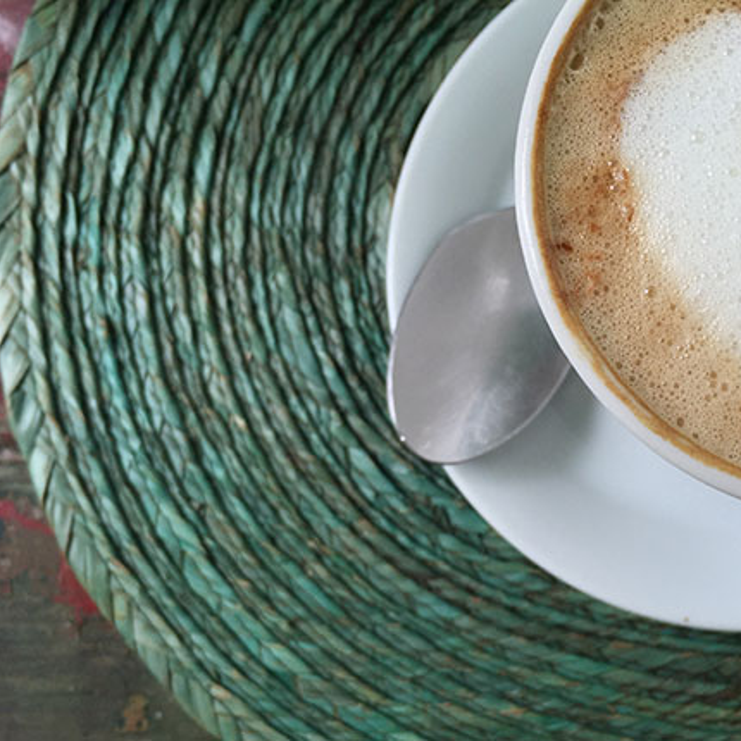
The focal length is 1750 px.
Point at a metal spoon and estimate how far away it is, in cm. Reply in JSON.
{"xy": [471, 347], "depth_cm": 30.8}
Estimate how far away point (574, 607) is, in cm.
33.4
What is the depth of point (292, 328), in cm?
33.6
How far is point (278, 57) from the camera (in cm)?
33.2
